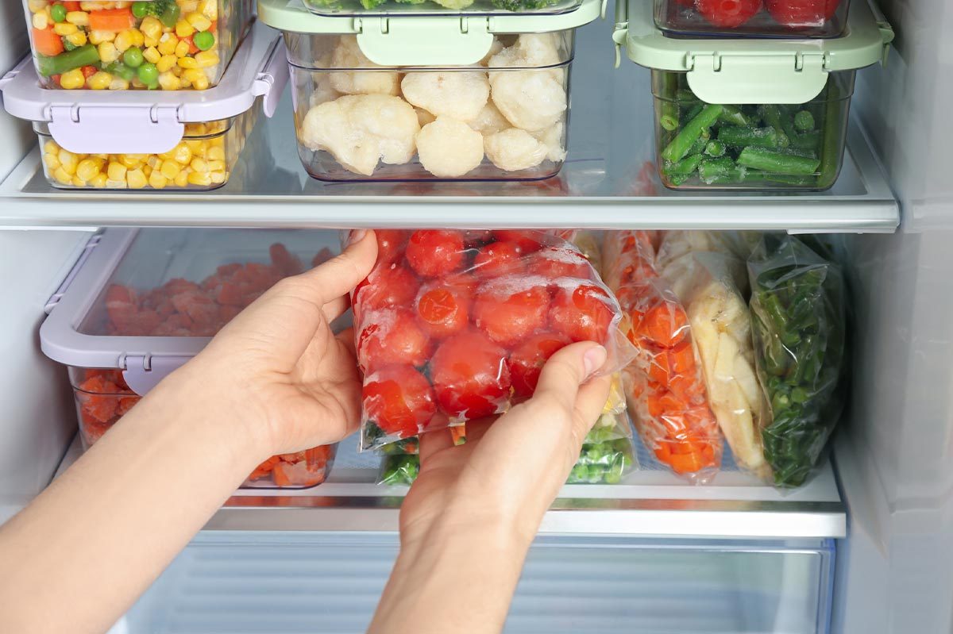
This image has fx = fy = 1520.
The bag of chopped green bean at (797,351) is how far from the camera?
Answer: 89.1 cm
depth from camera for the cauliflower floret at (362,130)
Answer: 81.1 cm
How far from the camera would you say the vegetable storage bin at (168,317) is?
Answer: 94.5 cm
